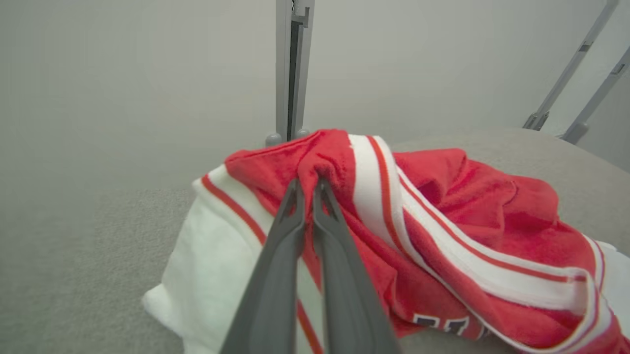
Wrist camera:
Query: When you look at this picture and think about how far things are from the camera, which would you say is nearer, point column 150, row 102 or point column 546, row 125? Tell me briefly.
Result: It looks like point column 150, row 102 is nearer.
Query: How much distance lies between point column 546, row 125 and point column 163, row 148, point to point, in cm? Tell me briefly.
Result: Straight line: 140.3 cm.
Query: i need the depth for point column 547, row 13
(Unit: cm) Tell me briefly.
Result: Roughly 64.6 cm.
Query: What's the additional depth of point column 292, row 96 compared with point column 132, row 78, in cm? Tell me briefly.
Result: Just about 15.4 cm.
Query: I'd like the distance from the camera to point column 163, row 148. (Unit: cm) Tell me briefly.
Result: I'd estimate 50.6 cm.
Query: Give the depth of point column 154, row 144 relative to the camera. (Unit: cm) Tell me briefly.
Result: Somewhere near 49.5 cm.
